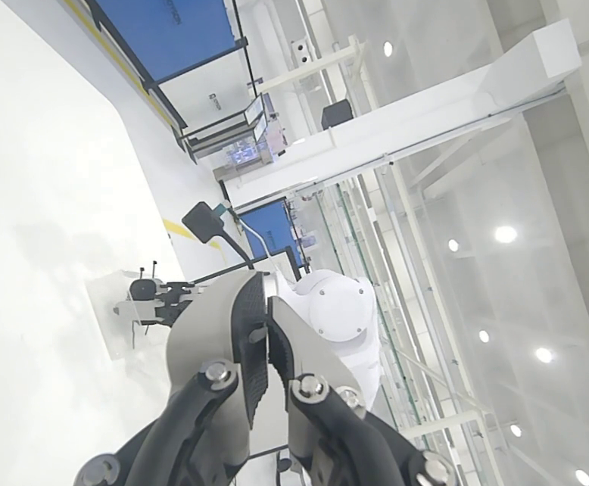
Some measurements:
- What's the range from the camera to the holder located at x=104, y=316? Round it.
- It's roughly 36 centimetres from the lens.
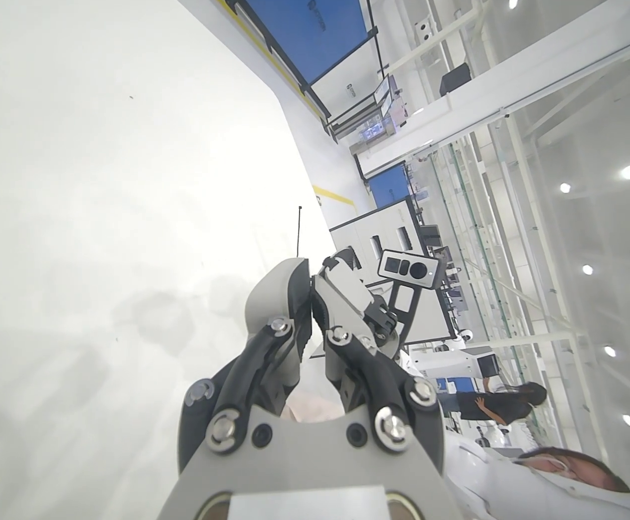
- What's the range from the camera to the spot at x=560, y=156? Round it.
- It's roughly 319 centimetres from the lens.
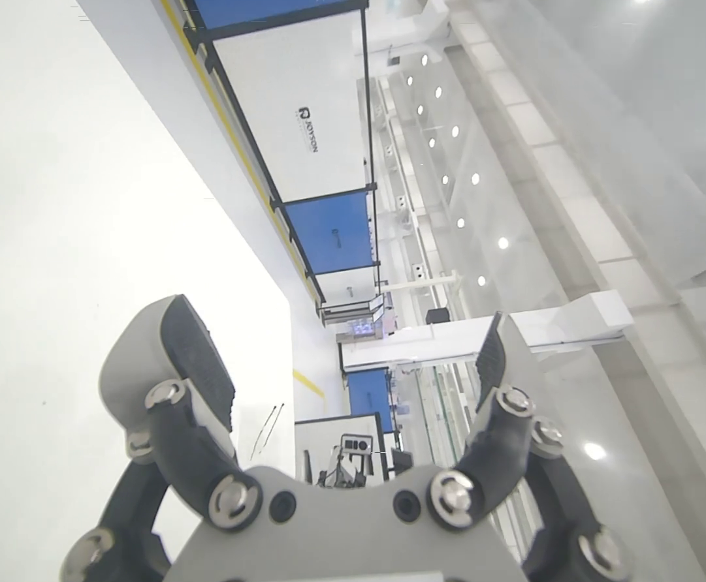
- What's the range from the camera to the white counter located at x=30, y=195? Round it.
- It's roughly 23 centimetres from the lens.
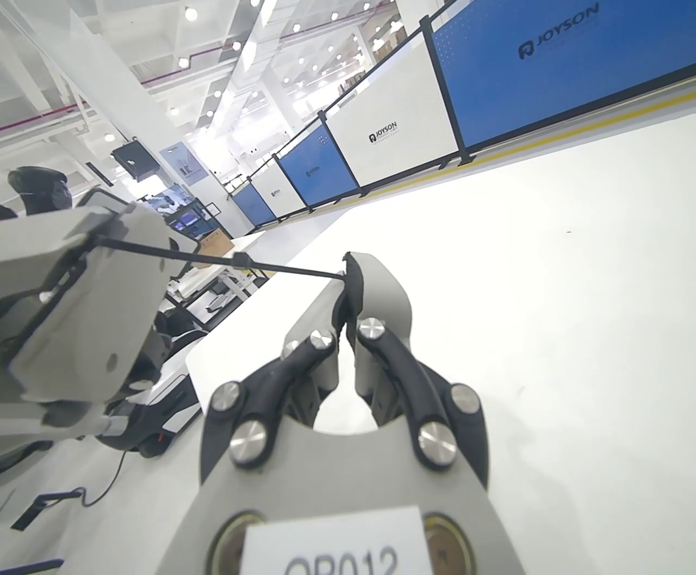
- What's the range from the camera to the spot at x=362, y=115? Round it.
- It's roughly 242 centimetres from the lens.
